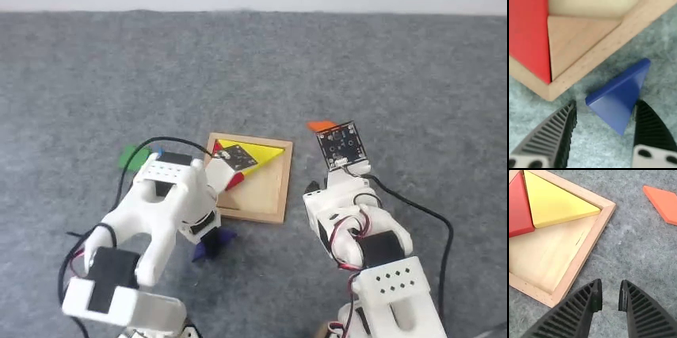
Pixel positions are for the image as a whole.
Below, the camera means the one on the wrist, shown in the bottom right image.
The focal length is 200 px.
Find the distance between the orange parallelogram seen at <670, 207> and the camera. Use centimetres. 21.5
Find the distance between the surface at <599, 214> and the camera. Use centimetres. 21.9
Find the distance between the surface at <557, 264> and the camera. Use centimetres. 20.6
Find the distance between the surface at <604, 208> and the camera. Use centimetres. 21.6
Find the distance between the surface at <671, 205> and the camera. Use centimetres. 21.5
